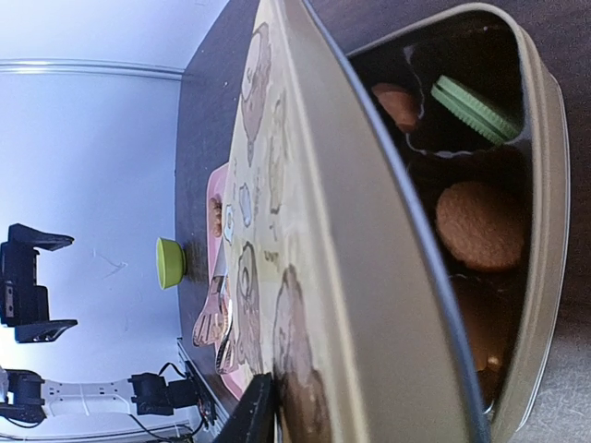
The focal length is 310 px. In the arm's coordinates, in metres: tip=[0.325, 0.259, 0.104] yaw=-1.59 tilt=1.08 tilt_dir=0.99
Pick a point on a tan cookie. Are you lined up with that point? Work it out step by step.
Tan cookie: pixel (481, 221)
Where the gripper would land if lowered vertically: (456, 330)
Error right in the picture ≈ 0.033 m
Error up in the picture ≈ 0.053 m
Picture right, in the arm's axes = (cos(yaw), sin(yaw)) = (cos(-1.59), sin(-1.59)) = (-0.019, -1.000)
Picture up, in the arm's axes = (-sin(yaw), cos(yaw)) = (1.000, -0.019)
Move = error right · picture right + error up · picture up = 0.033 · (-0.019, -1.000) + 0.053 · (1.000, -0.019) = (0.052, -0.034) m
New position = tip + move = (0.325, 0.259) + (0.052, -0.034) = (0.377, 0.225) m
Length of the move = √(0.052² + (-0.034)²) = 0.062 m
Lined up (within 0.02 m)? 0.062 ≥ 0.02, so no
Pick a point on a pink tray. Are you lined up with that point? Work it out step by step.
Pink tray: pixel (235, 382)
Where the gripper would land if lowered vertically: (456, 330)
Error right in the picture ≈ -0.320 m
Error up in the picture ≈ -0.151 m
Picture right, in the arm's axes = (cos(yaw), sin(yaw)) = (cos(-1.59), sin(-1.59)) = (-0.019, -1.000)
Picture up, in the arm's axes = (-sin(yaw), cos(yaw)) = (1.000, -0.019)
Move = error right · picture right + error up · picture up = -0.320 · (-0.019, -1.000) + (-0.151) · (1.000, -0.019) = (-0.145, 0.323) m
New position = tip + move = (0.325, 0.259) + (-0.145, 0.323) = (0.180, 0.582) m
Length of the move = √((-0.145)² + 0.323²) = 0.354 m
Lined up (within 0.02 m)? 0.354 ≥ 0.02, so no
